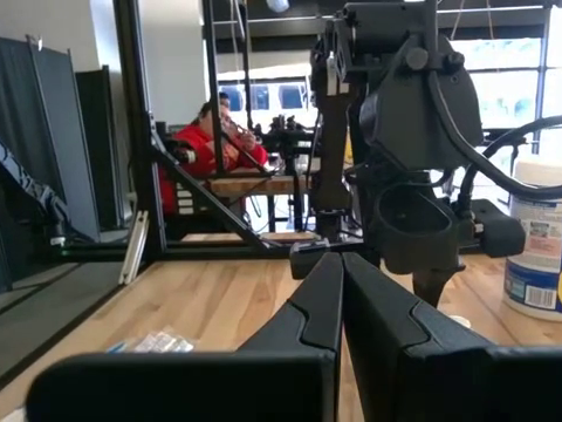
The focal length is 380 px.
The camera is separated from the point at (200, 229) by 1.94 meters.
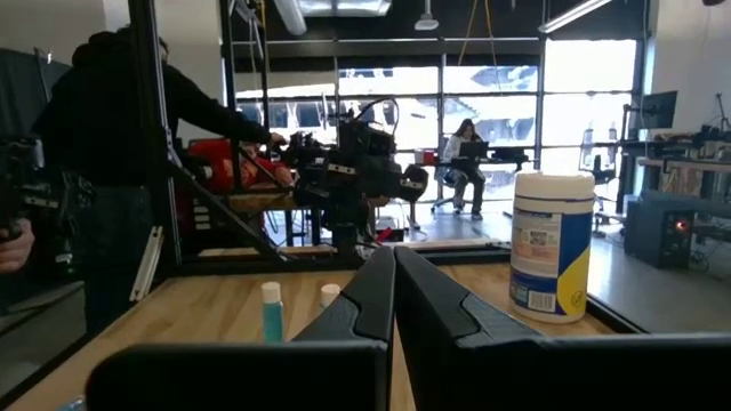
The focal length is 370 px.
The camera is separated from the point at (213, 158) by 1.85 meters.
